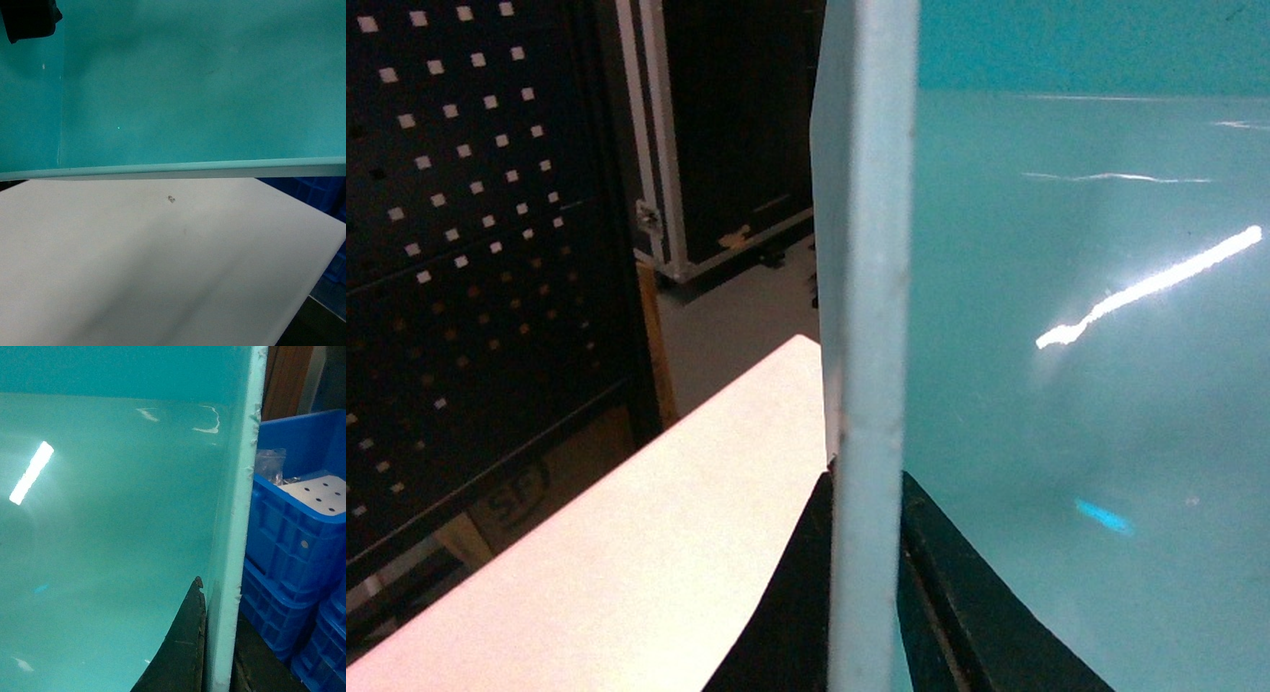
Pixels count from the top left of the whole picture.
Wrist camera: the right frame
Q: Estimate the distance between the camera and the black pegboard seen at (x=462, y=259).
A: The depth is 25.0 inches.
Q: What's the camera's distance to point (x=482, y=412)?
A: 28.8 inches or so.
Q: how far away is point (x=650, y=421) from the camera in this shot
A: Looks like 38.2 inches.
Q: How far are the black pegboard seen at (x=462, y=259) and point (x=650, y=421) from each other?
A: About 16.2 inches.
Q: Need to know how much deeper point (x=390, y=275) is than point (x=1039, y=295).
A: By about 16.8 inches.
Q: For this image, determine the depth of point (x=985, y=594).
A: Depth: 2.8 inches.
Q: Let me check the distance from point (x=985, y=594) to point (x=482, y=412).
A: I'd say 31.3 inches.
